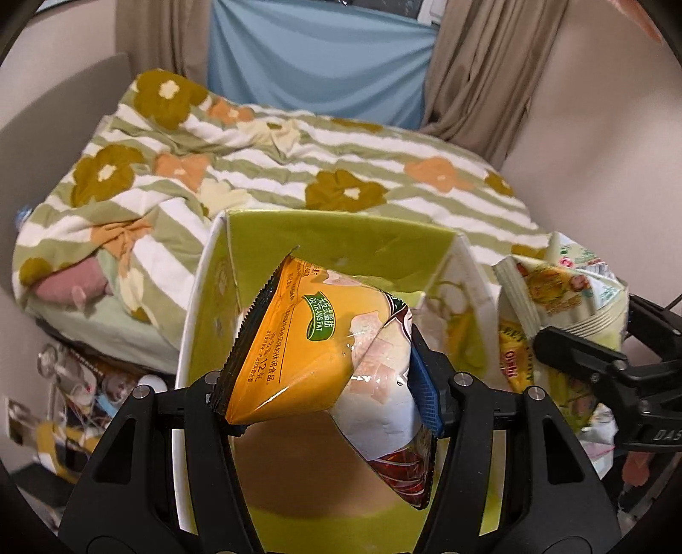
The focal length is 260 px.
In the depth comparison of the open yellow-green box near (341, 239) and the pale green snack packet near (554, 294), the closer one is the pale green snack packet.
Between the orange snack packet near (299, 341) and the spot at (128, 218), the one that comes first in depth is the orange snack packet near (299, 341).
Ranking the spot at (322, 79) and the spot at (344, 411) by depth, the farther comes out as the spot at (322, 79).
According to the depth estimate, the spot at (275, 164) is 0.775 m from the camera.
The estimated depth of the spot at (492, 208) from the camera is 0.876 m.
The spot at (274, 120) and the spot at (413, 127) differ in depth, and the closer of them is the spot at (274, 120).
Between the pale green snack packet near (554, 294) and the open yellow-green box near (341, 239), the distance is 0.200 m.
